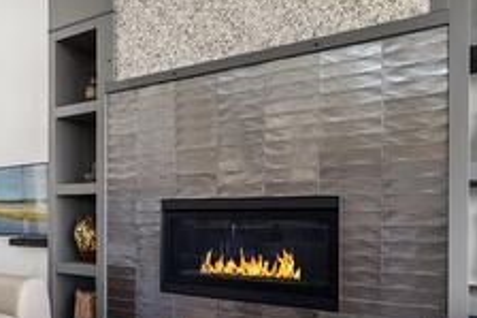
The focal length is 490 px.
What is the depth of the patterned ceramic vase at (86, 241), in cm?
395.5
